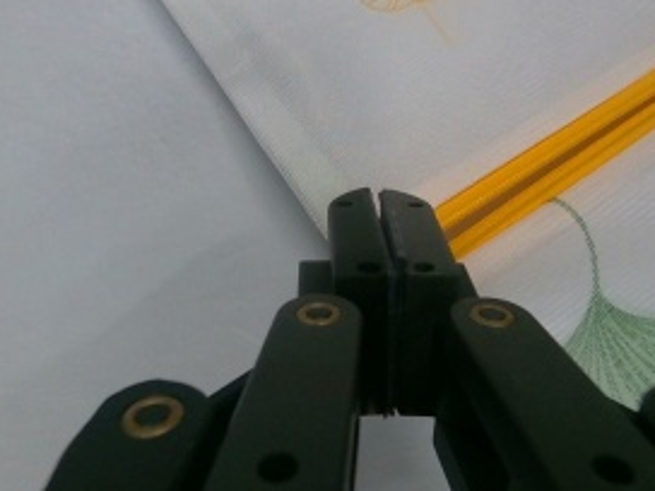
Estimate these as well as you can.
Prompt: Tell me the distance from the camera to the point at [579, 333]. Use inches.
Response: 5.0 inches

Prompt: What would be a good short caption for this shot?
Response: A dark gripper hovers over patterned white cloth with a bright orange edge.

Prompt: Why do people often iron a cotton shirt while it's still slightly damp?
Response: A little moisture relaxes the fibres, so the creases come out more easily.

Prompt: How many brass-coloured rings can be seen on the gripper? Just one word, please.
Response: Three

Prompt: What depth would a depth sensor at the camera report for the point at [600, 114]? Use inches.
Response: 5.9 inches

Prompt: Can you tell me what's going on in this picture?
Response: A black gripper with its fingers together is over white fabric that has a pair of orange strips and a green leaf-like design on it.

